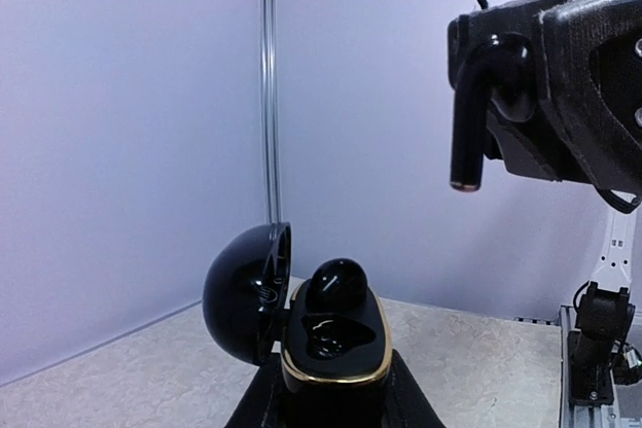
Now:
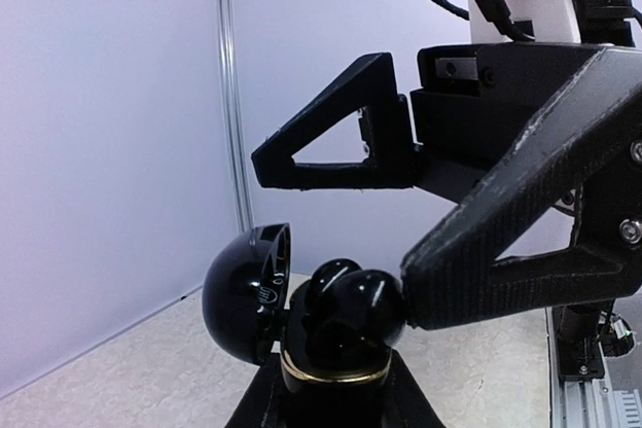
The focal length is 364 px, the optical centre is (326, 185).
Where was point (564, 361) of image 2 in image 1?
[575, 386]
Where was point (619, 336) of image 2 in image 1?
[631, 366]
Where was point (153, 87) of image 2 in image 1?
[195, 92]
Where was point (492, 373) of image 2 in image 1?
[505, 393]
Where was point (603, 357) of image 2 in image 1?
[613, 384]
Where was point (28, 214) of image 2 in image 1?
[64, 204]
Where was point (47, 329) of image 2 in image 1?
[72, 317]
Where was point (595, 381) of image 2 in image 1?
[603, 407]
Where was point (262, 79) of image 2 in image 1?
[302, 92]
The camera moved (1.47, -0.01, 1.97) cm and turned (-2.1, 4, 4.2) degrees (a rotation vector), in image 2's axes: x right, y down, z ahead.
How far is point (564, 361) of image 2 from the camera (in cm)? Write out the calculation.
In image 1: (575, 386)
Lens distortion: too large to triangulate
Depth ≈ 39.2 cm
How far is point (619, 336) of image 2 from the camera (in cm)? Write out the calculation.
In image 1: (631, 366)
Lens distortion: too large to triangulate
Depth ≈ 40.3 cm
